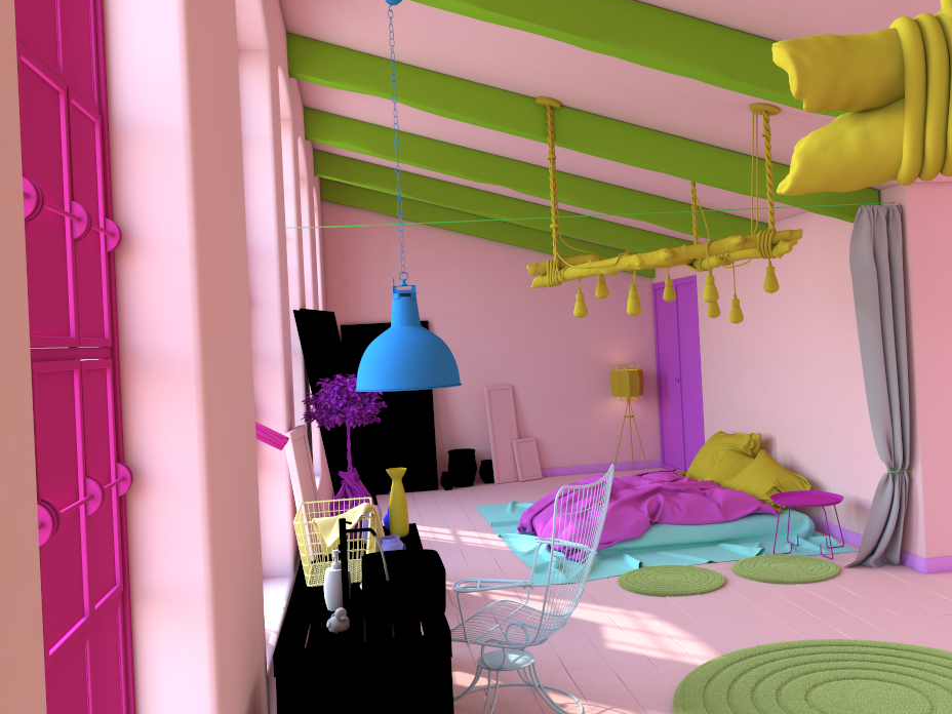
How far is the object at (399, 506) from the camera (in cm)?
520.6
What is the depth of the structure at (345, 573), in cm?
377.5
